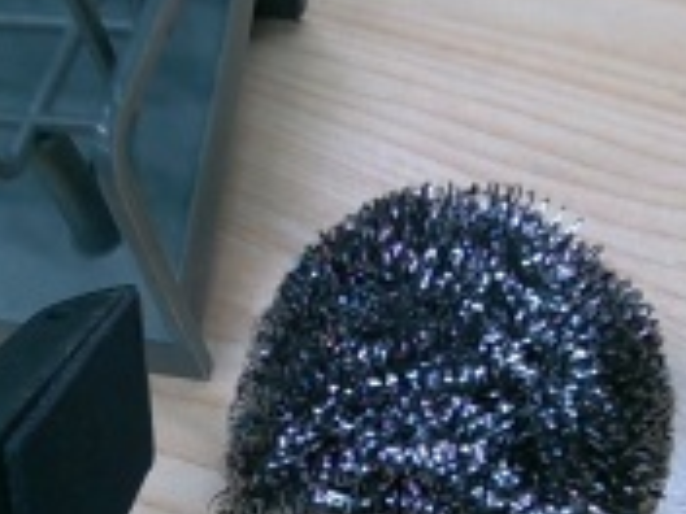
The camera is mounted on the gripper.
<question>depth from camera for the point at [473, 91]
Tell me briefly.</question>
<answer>The camera is 7.2 inches from the point at [473, 91].</answer>
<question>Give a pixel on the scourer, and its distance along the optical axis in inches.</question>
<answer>[454, 438], 3.4 inches</answer>
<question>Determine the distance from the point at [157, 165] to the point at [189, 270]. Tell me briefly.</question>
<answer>Estimated: 0.8 inches.</answer>
